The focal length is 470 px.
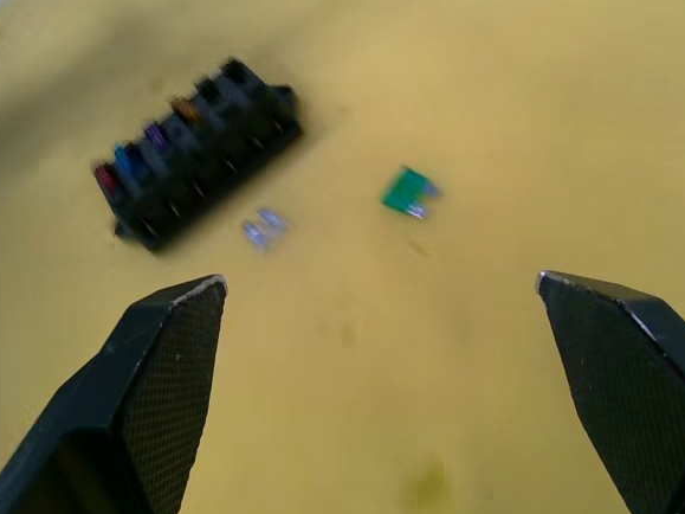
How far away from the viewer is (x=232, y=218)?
213 mm

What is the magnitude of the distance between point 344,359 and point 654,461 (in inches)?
4.11

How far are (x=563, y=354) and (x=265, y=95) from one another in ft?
0.54

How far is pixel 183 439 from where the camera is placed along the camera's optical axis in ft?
0.25

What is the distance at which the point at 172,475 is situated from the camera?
0.07 m

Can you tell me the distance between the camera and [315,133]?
0.716ft

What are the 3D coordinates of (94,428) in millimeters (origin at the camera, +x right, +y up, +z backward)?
(-30, -20, -56)

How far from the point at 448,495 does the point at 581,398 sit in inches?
2.30

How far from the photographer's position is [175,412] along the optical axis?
72mm

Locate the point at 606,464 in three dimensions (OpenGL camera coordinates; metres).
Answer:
(0.044, -0.035, -0.078)

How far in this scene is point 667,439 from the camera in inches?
2.48

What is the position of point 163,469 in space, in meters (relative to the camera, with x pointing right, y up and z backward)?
(-0.026, -0.031, -0.067)

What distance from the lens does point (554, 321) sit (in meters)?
0.10

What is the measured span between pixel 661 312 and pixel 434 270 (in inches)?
3.81

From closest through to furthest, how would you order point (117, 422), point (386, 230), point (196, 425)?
1. point (117, 422)
2. point (196, 425)
3. point (386, 230)

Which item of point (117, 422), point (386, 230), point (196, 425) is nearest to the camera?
point (117, 422)

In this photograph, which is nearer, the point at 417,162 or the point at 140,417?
the point at 140,417

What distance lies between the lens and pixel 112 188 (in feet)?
0.68

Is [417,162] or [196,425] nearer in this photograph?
[196,425]

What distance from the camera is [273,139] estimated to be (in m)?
0.21

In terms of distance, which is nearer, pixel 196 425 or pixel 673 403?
pixel 673 403

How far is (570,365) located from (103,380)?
3.18 inches
